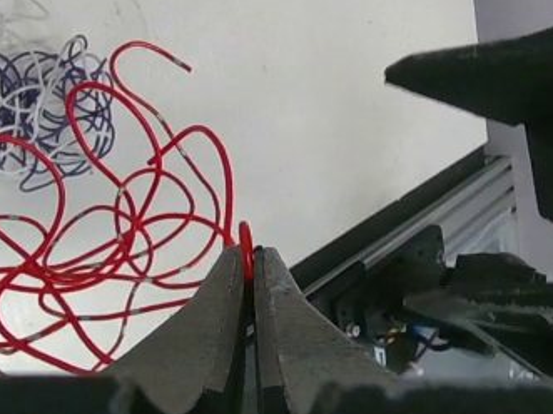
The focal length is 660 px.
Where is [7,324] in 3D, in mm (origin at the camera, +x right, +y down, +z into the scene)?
(-157, 69, 380)

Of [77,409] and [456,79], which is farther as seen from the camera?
[456,79]

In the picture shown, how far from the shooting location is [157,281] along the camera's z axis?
46.0 centimetres

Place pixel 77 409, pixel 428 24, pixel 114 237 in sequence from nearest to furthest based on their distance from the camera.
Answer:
1. pixel 77 409
2. pixel 114 237
3. pixel 428 24

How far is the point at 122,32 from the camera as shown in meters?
0.420

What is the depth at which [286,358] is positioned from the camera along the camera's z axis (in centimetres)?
8.3

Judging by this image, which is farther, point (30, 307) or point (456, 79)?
point (30, 307)

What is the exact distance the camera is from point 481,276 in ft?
1.866

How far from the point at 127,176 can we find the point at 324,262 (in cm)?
23.2

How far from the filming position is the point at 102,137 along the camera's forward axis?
1.365ft

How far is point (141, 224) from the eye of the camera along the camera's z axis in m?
0.439

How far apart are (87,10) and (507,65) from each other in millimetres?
283

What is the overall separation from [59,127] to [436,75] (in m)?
0.258

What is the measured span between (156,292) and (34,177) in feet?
0.408

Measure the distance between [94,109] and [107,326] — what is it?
0.467ft

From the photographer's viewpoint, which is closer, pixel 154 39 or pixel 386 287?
pixel 154 39

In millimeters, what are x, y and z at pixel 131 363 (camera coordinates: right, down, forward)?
(-18, 19, 82)

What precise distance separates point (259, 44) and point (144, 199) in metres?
0.161

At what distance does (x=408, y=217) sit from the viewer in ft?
2.318

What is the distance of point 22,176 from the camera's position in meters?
0.378

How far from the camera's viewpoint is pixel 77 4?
0.393m

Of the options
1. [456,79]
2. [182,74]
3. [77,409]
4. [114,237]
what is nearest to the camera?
[77,409]

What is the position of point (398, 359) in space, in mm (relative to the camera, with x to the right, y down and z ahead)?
(128, 161, 701)
